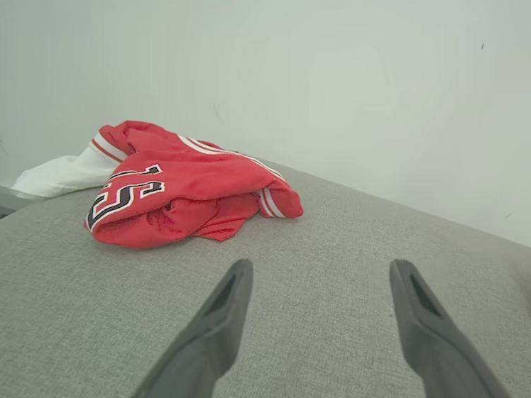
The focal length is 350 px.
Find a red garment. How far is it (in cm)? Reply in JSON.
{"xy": [185, 189], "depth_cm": 28.2}
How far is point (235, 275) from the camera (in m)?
0.10
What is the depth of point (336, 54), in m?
0.55
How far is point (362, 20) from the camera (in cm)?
52.7
